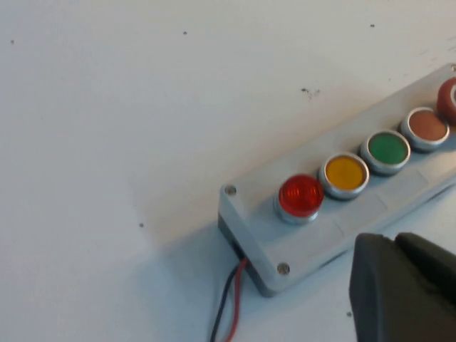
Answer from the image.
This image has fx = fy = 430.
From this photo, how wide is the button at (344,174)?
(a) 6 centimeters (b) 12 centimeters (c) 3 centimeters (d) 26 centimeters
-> (c)
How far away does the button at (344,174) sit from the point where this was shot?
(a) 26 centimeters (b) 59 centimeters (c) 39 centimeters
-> (a)
